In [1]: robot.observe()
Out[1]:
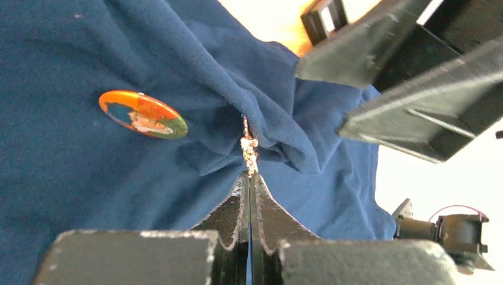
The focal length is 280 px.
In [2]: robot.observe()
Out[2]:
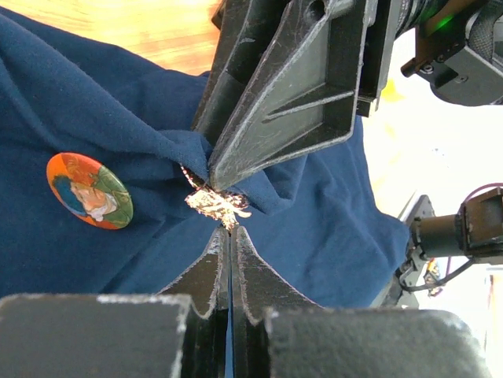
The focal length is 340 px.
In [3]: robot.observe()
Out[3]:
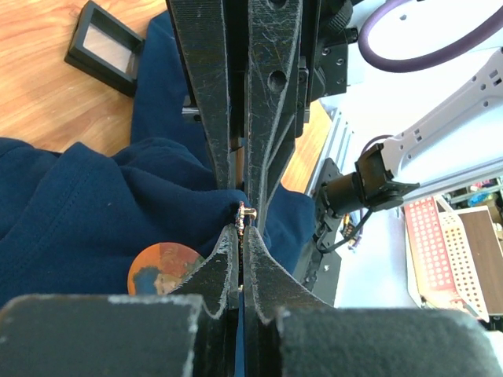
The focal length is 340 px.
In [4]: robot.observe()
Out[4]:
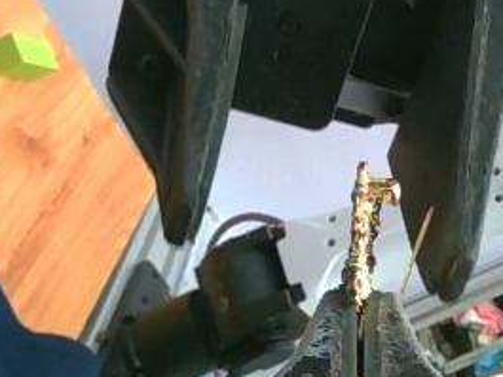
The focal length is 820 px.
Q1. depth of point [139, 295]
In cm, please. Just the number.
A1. 67.3

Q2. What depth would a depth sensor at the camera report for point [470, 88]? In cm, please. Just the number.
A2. 17.5

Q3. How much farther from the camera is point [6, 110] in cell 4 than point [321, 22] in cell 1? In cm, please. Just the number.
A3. 32.3

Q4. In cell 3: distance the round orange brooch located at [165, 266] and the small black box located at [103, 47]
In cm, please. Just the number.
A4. 26.7

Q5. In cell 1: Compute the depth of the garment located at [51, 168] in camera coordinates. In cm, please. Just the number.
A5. 15.0

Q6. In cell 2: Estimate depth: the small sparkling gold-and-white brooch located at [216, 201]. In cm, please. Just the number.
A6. 14.4

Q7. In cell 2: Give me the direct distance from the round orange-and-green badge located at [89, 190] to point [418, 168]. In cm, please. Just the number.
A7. 60.7

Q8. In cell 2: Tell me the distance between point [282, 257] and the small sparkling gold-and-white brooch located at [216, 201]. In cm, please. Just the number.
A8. 19.0

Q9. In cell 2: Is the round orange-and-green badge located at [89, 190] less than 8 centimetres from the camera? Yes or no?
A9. no

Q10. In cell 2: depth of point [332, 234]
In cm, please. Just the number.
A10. 36.4

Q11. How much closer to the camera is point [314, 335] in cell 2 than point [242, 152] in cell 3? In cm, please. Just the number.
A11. 13.4

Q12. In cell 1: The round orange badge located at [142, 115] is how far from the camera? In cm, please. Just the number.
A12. 16.8

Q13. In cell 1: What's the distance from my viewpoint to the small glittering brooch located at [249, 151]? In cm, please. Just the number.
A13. 13.7

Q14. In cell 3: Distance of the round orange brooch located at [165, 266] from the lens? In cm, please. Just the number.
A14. 18.1

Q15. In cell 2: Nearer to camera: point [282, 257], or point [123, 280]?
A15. point [123, 280]

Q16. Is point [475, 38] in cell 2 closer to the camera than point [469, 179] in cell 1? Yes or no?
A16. yes

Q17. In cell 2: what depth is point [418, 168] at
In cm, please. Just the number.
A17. 63.2

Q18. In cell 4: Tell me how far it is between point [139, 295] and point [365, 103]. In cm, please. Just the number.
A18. 47.3

